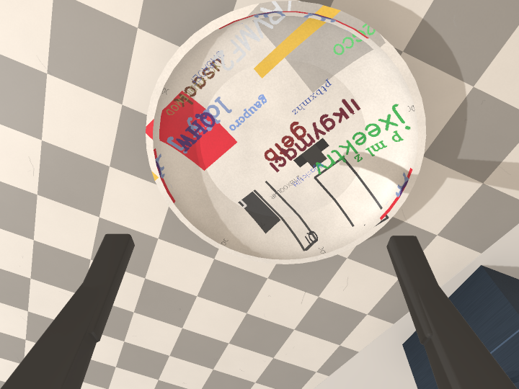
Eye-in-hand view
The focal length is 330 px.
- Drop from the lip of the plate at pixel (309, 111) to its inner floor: 16 mm
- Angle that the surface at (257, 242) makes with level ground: 38°
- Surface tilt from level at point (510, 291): 90°
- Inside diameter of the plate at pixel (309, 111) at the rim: 133 mm
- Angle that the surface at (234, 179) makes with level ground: 0°
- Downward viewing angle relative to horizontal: 60°
